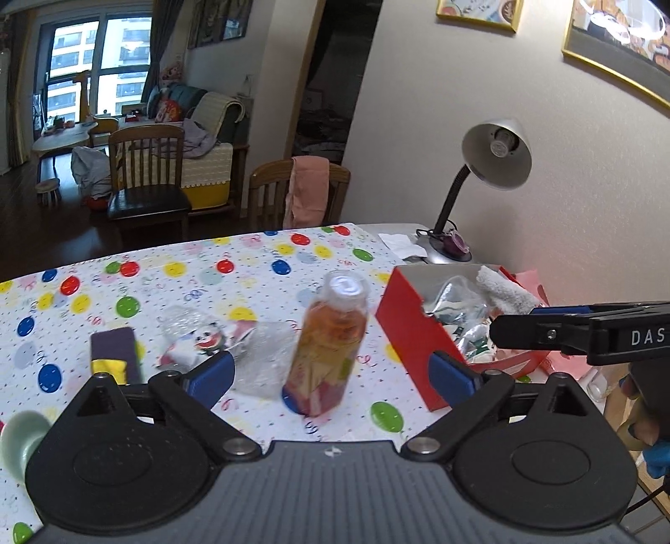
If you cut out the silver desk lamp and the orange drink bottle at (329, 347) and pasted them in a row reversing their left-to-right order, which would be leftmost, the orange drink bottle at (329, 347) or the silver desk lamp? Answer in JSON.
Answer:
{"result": "the silver desk lamp"}
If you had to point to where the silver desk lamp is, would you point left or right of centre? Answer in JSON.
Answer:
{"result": "right"}
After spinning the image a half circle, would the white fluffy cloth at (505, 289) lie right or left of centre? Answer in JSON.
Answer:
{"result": "left"}
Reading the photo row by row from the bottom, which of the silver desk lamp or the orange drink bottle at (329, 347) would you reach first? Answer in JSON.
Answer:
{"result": "the orange drink bottle"}
